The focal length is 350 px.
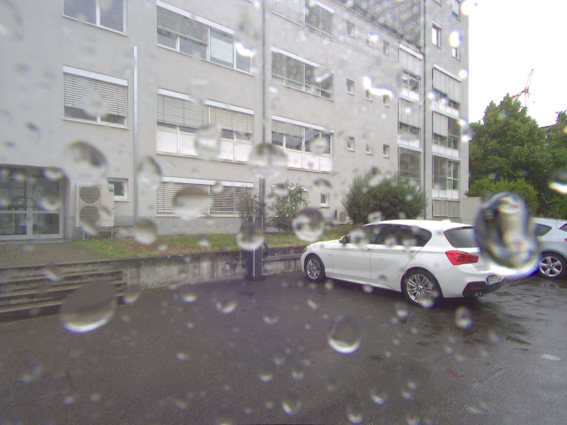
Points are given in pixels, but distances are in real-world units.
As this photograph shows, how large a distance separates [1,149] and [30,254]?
4.61m

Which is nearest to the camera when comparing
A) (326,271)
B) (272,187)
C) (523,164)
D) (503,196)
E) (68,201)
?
(326,271)

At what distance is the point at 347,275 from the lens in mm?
7189

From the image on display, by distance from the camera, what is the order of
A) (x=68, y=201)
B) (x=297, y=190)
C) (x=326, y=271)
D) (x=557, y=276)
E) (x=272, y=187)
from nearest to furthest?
(x=326, y=271)
(x=557, y=276)
(x=68, y=201)
(x=297, y=190)
(x=272, y=187)

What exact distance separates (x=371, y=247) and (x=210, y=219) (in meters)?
8.54

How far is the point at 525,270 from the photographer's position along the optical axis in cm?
1009

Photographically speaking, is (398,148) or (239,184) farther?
(398,148)

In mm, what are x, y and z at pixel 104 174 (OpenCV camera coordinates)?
(-5916, -1192, 11452)

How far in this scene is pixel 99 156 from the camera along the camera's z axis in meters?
11.4

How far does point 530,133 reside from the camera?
3433cm

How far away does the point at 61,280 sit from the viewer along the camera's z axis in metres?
5.79

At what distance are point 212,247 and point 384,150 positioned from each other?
15.7 m

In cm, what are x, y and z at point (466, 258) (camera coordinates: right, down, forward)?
(296, 72, 565)

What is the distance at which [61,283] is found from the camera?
5772 mm

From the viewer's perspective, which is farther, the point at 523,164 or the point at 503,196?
the point at 523,164

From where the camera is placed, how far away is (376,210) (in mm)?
14063

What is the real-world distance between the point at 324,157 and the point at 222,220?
699cm

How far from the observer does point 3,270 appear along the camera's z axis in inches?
217

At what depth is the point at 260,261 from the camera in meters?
8.15

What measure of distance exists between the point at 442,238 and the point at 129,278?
5.79 metres

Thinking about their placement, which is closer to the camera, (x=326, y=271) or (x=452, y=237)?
(x=452, y=237)

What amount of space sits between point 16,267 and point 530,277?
1127 cm

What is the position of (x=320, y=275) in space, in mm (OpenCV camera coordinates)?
(832, 1374, 7827)
